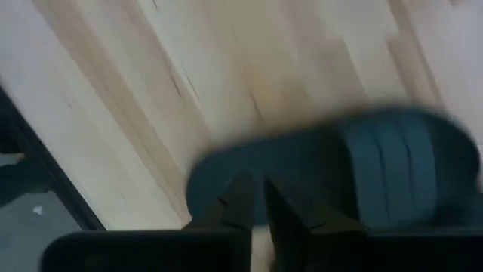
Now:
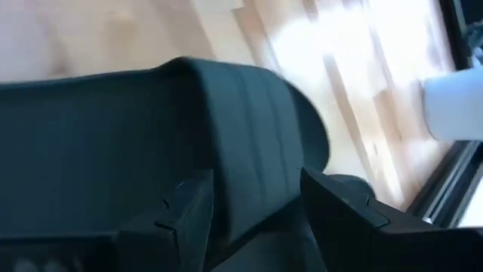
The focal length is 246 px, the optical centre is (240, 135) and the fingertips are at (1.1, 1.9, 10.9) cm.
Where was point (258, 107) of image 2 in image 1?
[393, 160]
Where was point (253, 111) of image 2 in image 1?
[386, 163]
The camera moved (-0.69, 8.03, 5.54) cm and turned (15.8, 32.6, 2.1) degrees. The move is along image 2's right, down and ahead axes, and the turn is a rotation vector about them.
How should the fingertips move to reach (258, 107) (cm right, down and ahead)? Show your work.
Same point in image 1: (393, 160)
Lens distortion: small
With the camera's turn undone = (393, 160) rotated by (-15.8, -32.6, -2.1) degrees = (242, 221)
Parallax in y = 221 - 107 = 114 px
Pixels from centre = 221 - 135 = 86 px
Depth = (focal length · move down - pixels from centre · move ahead) / parallax = (246 · 8.03 - 86 · 5.54) / 114 = (1975.38 - 476.44) / 114 = 1498.94 / 114 = 13.1 cm
Right of the camera = (x - centre x) · depth / focal length = (258 - 240) · 13.1 / 246 = 1.0 cm
Down from the camera = (y - centre y) · depth / focal length = (107 - 135) · 13.1 / 246 = -1.5 cm
Offset = (right, down, depth) - fingertips = (1.0, -1.5, 13.1) - (1.1, 1.9, 10.9) = (-0.1, -3.4, 2.2) cm
If I closed now, would that point be between the fingertips? no
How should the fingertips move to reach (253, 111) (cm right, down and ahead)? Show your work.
Same point in image 1: (386, 163)
Lens distortion: small
With the camera's turn undone = (386, 163) rotated by (-15.8, -32.6, -2.1) degrees = (237, 225)
Parallax in y = 225 - 111 = 114 px
Pixels from centre = 225 - 135 = 90 px
Depth = (focal length · move down - pixels from centre · move ahead) / parallax = (246 · 8.03 - 90 · 5.54) / 114 = (1975.38 - 498.6) / 114 = 1476.78 / 114 = 13.0 cm
Right of the camera = (x - centre x) · depth / focal length = (253 - 240) · 13.0 / 246 = 0.7 cm
Down from the camera = (y - centre y) · depth / focal length = (111 - 135) · 13.0 / 246 = -1.3 cm
Offset = (right, down, depth) - fingertips = (0.7, -1.3, 13.0) - (1.1, 1.9, 10.9) = (-0.4, -3.2, 2.1) cm
If I closed now, would that point be between the fingertips? no
